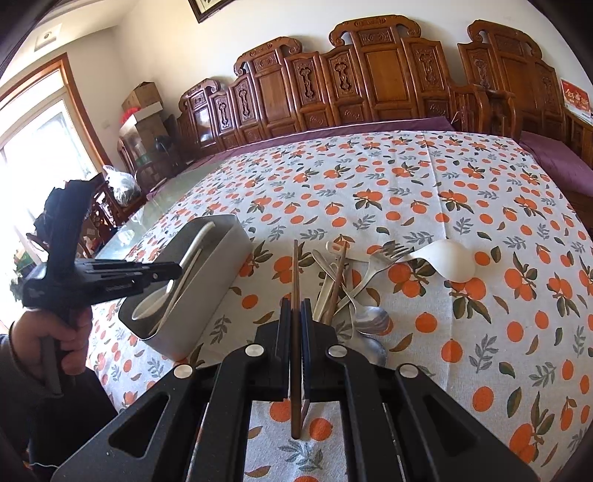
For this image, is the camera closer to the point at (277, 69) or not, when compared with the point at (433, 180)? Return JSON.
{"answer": false}
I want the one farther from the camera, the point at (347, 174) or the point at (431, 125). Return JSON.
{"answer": "point at (431, 125)"}
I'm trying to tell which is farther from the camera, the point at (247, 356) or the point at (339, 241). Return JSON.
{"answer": "point at (339, 241)"}
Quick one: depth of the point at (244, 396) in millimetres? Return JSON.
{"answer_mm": 56}
